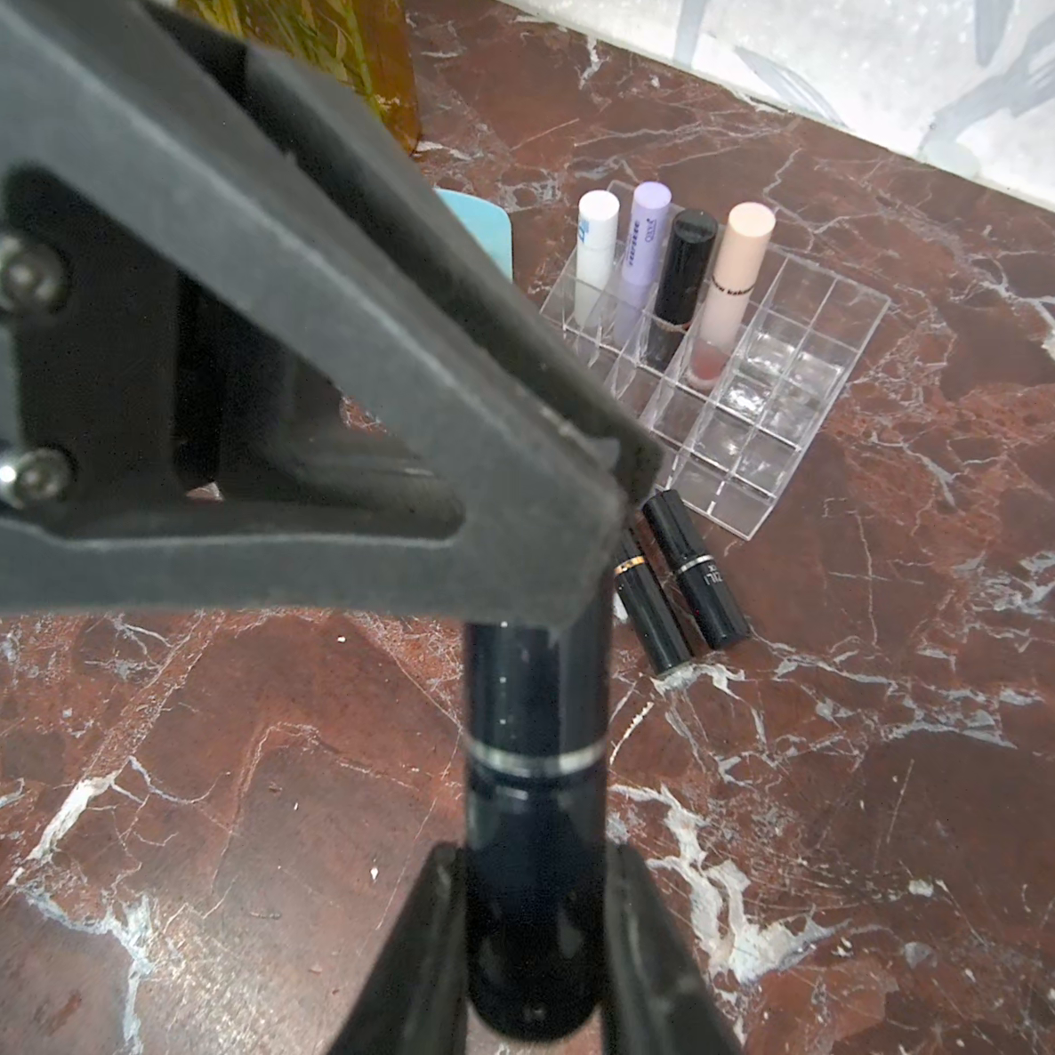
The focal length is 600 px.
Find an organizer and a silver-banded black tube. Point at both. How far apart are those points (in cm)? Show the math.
Organizer: at (736, 434), depth ≈ 31.9 cm
Silver-banded black tube: at (535, 671), depth ≈ 7.8 cm
Offset across the image ≈ 12.6 cm
Depth offset = 31.9 − 7.8 = 24.1 cm
Straight-line distance = √(offset across the image² + depth offset²) = √(12.6² + 24.1²) = 27.2 cm
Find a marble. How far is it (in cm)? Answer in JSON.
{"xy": [1009, 812], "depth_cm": 25.3}
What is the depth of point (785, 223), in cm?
39.6
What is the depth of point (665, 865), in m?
0.250
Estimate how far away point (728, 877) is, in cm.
24.7
